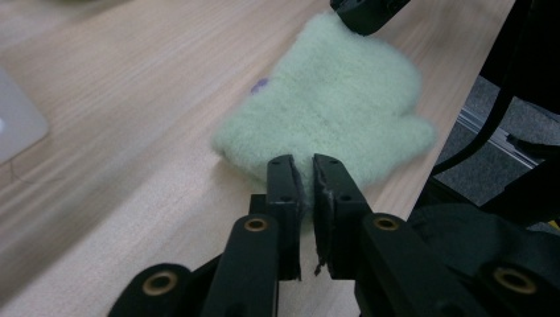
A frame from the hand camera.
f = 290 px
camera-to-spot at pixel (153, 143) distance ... 12 cm
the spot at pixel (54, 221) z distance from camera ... 10 cm
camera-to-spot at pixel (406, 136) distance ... 13 cm
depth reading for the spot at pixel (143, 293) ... 5 cm
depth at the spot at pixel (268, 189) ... 8 cm
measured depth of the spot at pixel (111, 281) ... 10 cm
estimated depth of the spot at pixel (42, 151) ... 11 cm
